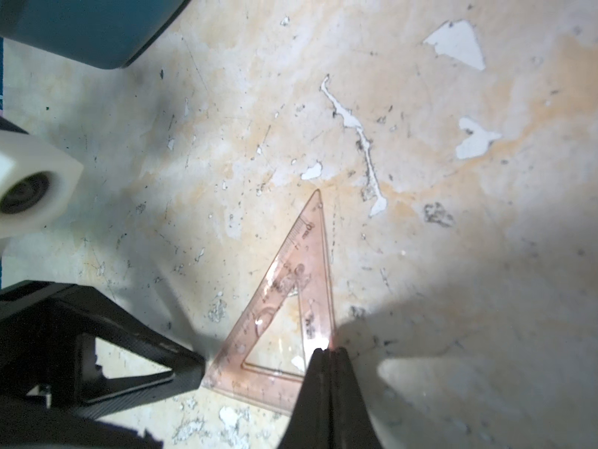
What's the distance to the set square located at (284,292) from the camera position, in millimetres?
I'd estimate 115 millimetres.

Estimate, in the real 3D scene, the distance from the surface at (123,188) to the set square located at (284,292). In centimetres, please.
Best guess: 16.5 centimetres.

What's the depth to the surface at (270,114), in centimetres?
Close to 11.9 centimetres.

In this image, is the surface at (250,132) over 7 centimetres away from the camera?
Yes

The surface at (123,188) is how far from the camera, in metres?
0.207 metres from the camera.

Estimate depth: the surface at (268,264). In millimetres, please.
Approximately 120 millimetres.

